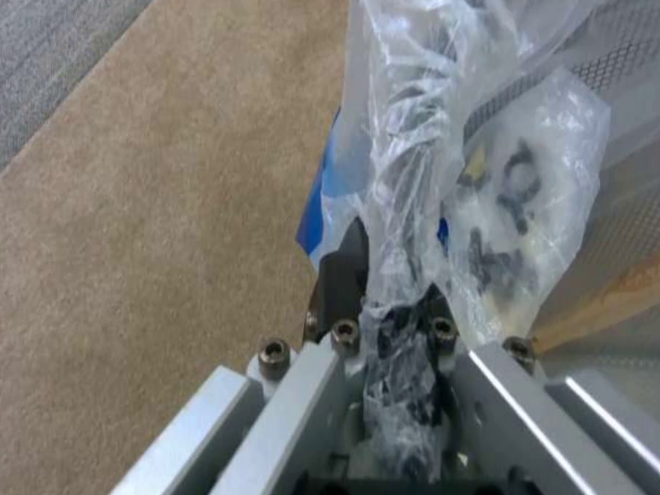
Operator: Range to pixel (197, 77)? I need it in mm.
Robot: Approx. 538 mm
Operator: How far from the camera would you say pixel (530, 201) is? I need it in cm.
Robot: Approx. 16 cm
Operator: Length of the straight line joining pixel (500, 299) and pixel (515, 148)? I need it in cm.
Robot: Approx. 5 cm
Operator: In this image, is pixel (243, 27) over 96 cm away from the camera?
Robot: No
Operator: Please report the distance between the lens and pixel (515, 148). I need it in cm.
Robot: Approx. 17 cm
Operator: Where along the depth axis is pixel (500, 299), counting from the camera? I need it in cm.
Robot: Approx. 17 cm
